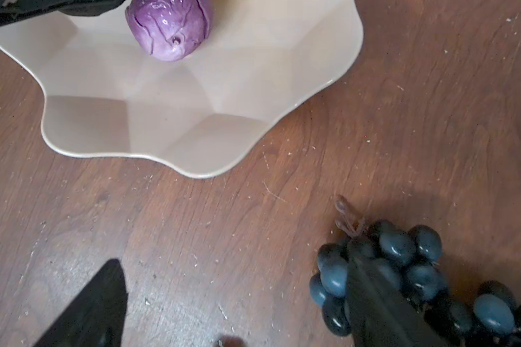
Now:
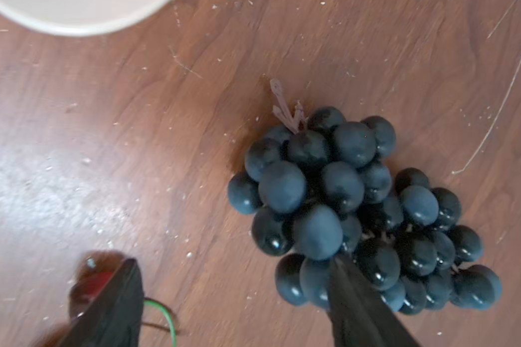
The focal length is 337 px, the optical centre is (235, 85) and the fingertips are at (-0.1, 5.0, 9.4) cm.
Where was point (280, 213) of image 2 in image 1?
[337, 297]
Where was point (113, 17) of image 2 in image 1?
[223, 166]
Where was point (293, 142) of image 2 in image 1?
[350, 245]
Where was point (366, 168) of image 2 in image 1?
[409, 266]
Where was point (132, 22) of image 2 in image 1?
[231, 167]
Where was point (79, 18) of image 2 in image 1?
[208, 169]
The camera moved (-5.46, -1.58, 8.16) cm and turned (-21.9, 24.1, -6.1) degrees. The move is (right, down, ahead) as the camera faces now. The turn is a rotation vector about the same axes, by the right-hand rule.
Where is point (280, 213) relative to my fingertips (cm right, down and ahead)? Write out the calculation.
Same point in image 1: (337, 297)
Lens distortion: small
Corrected for the turn = (337, 297) rotated by (21.9, -24.1, 6.1) degrees = (174, 143)
Disparity in x = 174 - 280 = -106 px
Pixels from centre = 174 - 235 = -61 px
Depth = (focal length × move right - pixels from centre × move ahead) / disparity = (337 × (-5.46) - (-61) × 8.16) / (-106) = (-1840.02 - (-497.76)) / (-106) = -1342.26 / (-106) = 12.7 cm
Right of the camera ≈ 1.7 cm
Down from the camera ≈ 4.5 cm
From the fingertips = (right, down, depth) - fingertips = (1.7, 4.5, 12.7) - (-0.1, 5.0, 9.4) = (1.8, -0.5, 3.3) cm
Between the fingers? no
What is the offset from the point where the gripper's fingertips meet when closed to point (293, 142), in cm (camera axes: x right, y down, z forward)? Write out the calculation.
Same point in image 1: (350, 245)
Lens distortion: small
Corrected for the turn = (350, 245) rotated by (21.9, -24.1, 6.1) degrees = (190, 104)
Disparity in x = 190 - 293 = -103 px
Pixels from centre = 190 - 235 = -45 px
Depth = (focal length × move right - pixels from centre × move ahead) / disparity = (337 × (-5.46) - (-45) × 8.16) / (-103) = (-1840.02 - (-367.2)) / (-103) = -1472.82 / (-103) = 14.3 cm
Right of the camera = (x - centre x) × depth / focal length = (293 - 235) × 14.3 / 337 = 2.5 cm
Down from the camera = (y - centre y) × depth / focal length = (142 - 85) × 14.3 / 337 = 2.4 cm
From the fingertips = (right, down, depth) - fingertips = (2.5, 2.4, 14.3) - (-0.1, 5.0, 9.4) = (2.6, -2.6, 4.9) cm
Between the fingers? no
